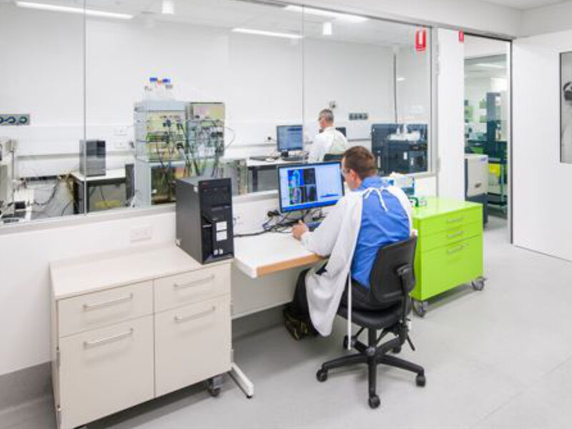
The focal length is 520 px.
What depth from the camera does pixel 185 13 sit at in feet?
17.1

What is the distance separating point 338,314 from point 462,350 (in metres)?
0.90

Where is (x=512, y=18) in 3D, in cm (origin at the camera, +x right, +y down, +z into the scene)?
(220, -190, 486)

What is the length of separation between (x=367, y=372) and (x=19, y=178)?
2.49 meters

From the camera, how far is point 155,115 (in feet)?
10.8

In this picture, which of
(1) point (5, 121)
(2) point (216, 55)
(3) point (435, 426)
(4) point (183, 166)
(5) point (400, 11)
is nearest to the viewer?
(3) point (435, 426)

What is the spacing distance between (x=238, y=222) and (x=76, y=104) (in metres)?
2.67

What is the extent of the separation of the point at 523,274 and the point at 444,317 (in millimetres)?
1254

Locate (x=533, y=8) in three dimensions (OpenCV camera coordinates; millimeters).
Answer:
(2399, -2001, 4834)

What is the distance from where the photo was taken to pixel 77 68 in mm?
5125

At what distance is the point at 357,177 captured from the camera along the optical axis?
2.76m

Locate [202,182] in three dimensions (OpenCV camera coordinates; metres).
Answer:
(-0.40, -0.16, 2.60)

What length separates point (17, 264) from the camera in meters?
2.67

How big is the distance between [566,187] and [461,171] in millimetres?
1029

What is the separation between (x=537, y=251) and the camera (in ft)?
16.2

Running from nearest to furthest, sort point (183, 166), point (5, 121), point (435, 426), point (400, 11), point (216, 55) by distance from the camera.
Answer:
point (435, 426), point (183, 166), point (400, 11), point (5, 121), point (216, 55)

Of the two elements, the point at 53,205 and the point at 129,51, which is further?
the point at 129,51

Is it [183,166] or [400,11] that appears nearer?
[183,166]

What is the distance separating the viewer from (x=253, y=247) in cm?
294

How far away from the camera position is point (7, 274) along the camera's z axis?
2656 mm

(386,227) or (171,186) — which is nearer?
(386,227)

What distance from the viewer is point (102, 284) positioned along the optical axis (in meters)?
2.34

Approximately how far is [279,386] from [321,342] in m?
0.56
